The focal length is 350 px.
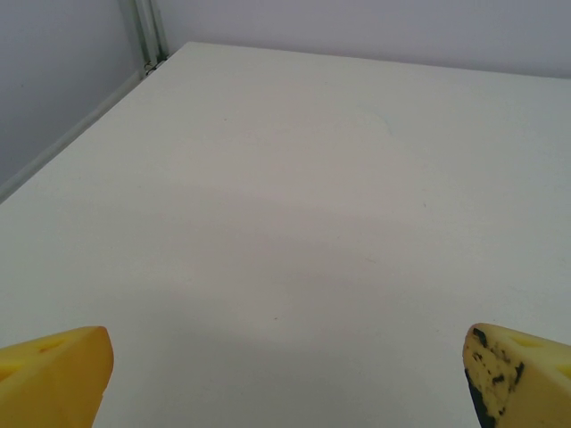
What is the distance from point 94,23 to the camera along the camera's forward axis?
44.5 centimetres

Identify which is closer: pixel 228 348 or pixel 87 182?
pixel 228 348

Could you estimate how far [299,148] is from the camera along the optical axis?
302 mm

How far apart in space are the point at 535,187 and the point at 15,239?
37.8 cm

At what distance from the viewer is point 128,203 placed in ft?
0.85

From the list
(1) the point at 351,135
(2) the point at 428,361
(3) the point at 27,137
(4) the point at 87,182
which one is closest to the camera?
(2) the point at 428,361

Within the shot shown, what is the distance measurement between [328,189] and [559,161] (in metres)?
0.20

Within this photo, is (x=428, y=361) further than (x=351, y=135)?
No

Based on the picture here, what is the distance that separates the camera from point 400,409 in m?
0.16

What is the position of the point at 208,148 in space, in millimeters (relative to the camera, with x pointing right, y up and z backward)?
(-64, 57, -304)

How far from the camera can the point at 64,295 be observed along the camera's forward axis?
8.09 inches

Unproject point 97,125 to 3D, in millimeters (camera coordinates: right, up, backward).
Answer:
(-180, 86, -338)

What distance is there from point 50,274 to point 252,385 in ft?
0.48

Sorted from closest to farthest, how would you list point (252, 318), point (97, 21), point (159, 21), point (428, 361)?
1. point (428, 361)
2. point (252, 318)
3. point (97, 21)
4. point (159, 21)

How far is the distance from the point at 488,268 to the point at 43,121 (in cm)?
47.0

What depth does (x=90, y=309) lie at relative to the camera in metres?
0.20

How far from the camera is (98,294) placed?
0.21 metres

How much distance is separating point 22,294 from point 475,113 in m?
0.40

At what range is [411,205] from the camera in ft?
0.83

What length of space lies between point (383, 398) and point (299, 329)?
5.2 cm

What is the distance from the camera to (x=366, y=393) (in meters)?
0.17

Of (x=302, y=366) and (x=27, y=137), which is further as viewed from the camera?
(x=27, y=137)

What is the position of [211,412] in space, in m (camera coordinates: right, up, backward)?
(-0.033, -0.093, -0.162)
